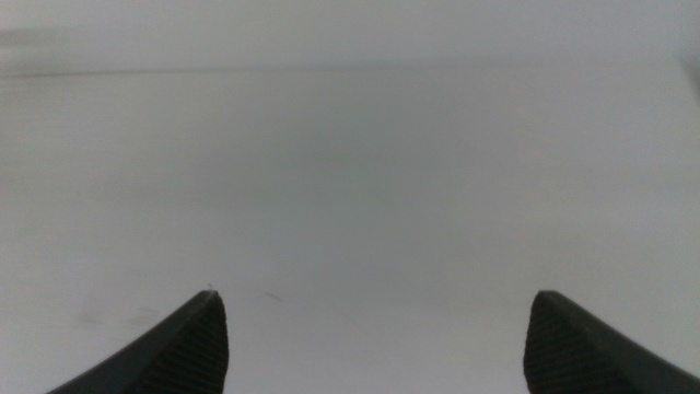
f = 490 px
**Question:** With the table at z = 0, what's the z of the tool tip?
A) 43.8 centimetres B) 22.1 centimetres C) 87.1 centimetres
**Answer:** B) 22.1 centimetres

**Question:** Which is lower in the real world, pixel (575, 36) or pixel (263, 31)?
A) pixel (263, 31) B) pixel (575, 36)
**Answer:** B) pixel (575, 36)

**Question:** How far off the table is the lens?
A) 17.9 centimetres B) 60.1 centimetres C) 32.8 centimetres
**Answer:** C) 32.8 centimetres

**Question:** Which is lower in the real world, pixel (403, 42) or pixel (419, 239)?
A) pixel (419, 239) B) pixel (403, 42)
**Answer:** A) pixel (419, 239)

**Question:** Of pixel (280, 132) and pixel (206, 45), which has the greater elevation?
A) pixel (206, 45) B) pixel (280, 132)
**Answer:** A) pixel (206, 45)

